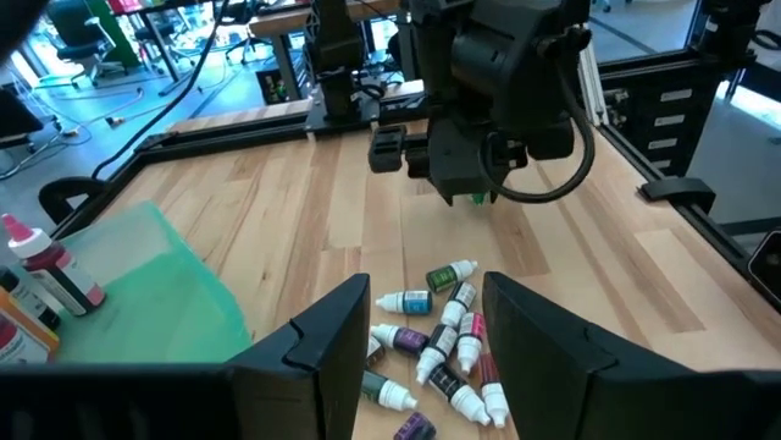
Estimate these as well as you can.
The left-right offset of the black clamp at (681, 190) with respect to the end effector is 11.0 inches to the right.
The left-right offset of the red-capped dropper bottle at (50, 263) with respect to the end effector is 13.2 inches to the left.
The red-capped dropper bottle at (50, 263) lies at roughly 14.5 inches from the camera.
